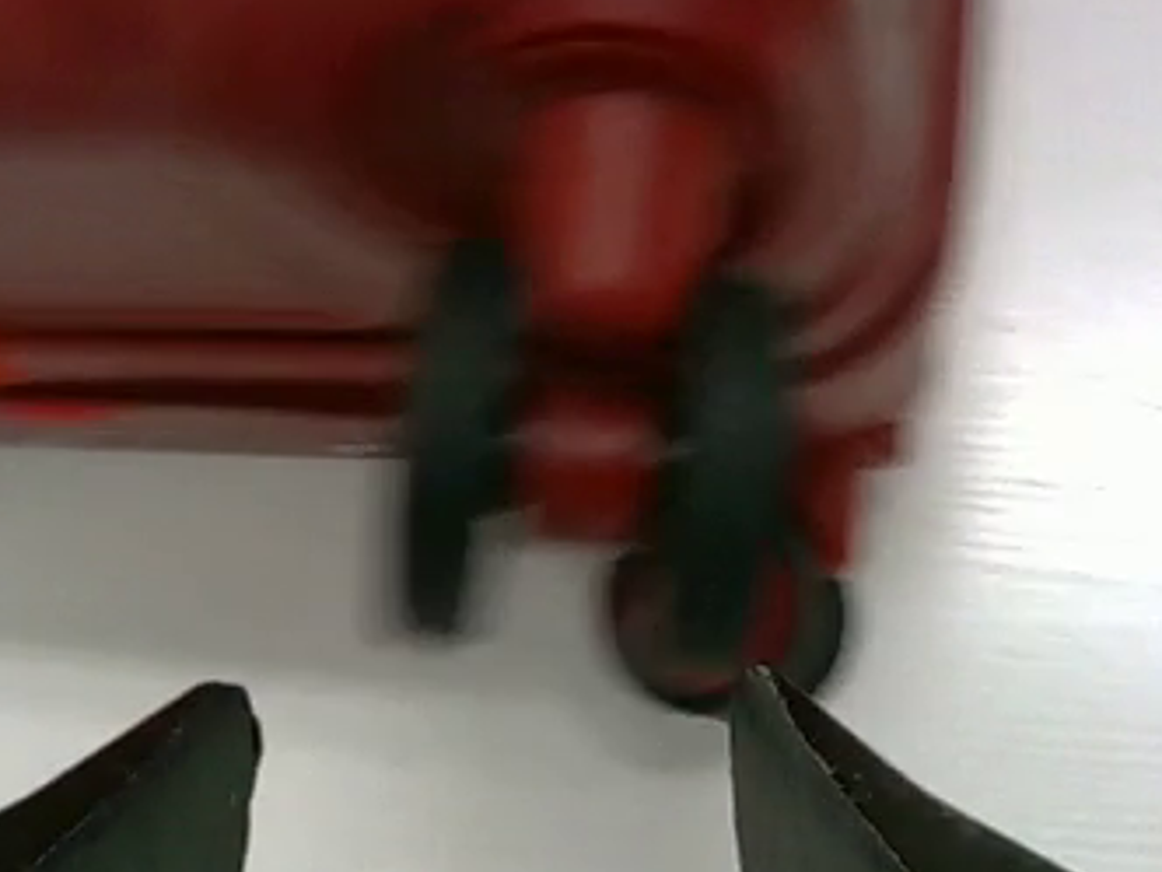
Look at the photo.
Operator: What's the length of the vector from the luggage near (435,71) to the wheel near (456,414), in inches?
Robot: 1.7 in
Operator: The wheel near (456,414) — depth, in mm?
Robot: 163 mm
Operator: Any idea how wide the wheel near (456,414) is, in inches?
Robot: 0.5 in
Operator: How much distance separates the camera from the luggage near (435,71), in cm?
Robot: 16.8 cm
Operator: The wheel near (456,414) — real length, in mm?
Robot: 50 mm
